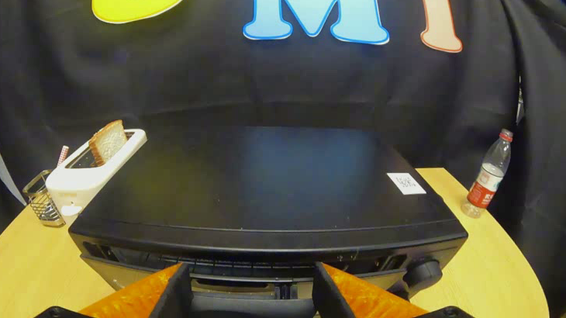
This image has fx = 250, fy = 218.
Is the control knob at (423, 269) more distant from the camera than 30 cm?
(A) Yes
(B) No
B
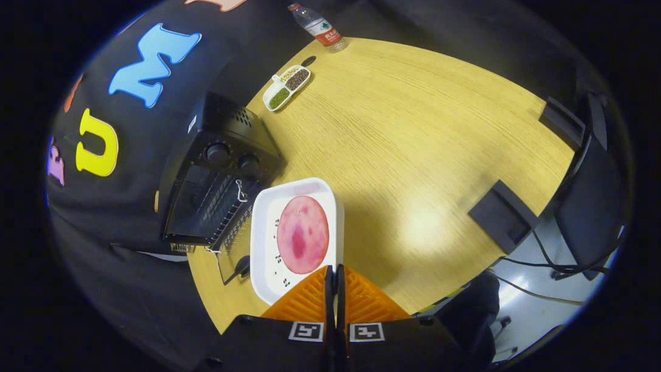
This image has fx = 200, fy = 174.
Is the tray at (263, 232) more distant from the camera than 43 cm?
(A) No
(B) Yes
A
